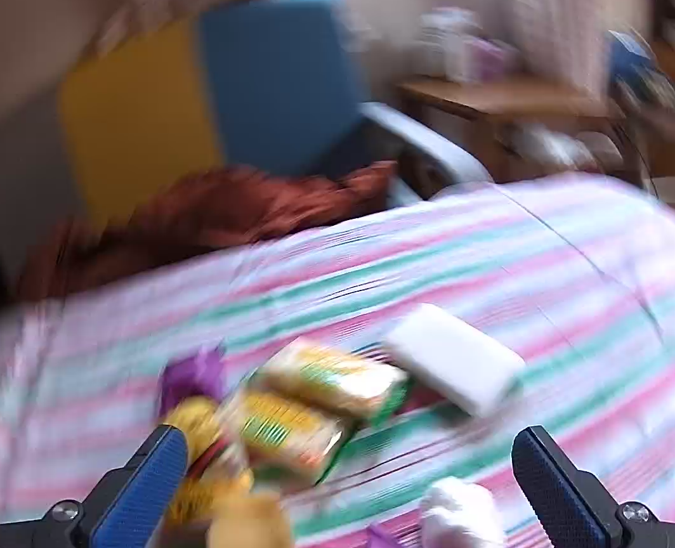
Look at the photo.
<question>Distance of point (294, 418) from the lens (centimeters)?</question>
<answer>approximately 26 centimeters</answer>
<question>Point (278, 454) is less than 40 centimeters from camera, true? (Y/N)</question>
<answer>Y</answer>
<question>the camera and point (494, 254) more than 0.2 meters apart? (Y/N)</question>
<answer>Y</answer>
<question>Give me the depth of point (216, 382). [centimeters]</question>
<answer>approximately 29 centimeters</answer>
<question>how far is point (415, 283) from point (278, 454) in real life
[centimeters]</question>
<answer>approximately 22 centimeters</answer>
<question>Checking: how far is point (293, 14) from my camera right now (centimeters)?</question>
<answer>approximately 83 centimeters</answer>
